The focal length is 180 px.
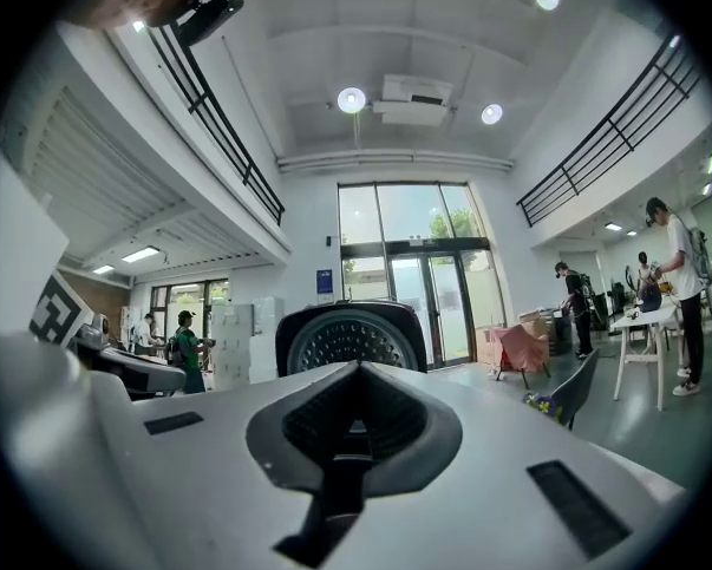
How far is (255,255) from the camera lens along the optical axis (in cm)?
339.0

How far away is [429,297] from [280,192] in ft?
13.252

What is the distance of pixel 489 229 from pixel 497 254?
0.639 m

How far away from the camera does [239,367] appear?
2.609 metres

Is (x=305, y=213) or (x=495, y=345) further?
(x=305, y=213)

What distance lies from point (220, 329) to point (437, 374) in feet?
13.126

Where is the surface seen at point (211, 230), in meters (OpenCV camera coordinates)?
(-2.249, -0.822, 2.293)

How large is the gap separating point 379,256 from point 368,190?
1.746 m

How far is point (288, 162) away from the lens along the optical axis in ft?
11.302

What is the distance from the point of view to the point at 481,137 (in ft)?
10.809

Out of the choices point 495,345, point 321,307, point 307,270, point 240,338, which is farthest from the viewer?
point 307,270

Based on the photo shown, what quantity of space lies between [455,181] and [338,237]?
352.8cm

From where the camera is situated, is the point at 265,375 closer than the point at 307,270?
Yes

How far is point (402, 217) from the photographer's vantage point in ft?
12.531

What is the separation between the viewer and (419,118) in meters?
2.796

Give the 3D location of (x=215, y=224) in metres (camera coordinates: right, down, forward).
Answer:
(-2.052, -0.855, 2.149)

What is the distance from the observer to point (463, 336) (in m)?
3.244

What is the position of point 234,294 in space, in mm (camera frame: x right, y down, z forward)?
(-2523, 212, 3328)

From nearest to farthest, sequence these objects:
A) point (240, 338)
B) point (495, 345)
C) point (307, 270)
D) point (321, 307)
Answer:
point (321, 307) < point (495, 345) < point (240, 338) < point (307, 270)

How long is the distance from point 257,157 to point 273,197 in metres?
0.833

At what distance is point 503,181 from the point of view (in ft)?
11.998

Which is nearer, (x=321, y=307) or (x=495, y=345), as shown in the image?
(x=321, y=307)

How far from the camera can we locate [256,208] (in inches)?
83.88
